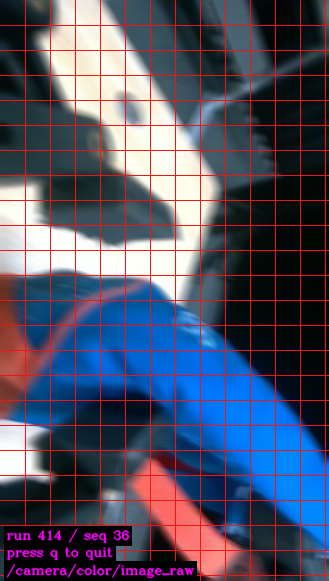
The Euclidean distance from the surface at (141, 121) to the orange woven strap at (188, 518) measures 0.507 m.
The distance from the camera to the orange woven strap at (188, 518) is 0.104 m.
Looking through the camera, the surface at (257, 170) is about 2.256 m away.
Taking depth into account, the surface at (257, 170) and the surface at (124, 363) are 2.465 m apart.
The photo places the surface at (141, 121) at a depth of 0.469 m.
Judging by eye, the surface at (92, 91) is 0.399 m from the camera.
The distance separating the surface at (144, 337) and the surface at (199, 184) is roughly 0.550 m.
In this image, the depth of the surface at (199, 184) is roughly 0.589 m.
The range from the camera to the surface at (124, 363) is 0.091 m.
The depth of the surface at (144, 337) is 0.093 m.
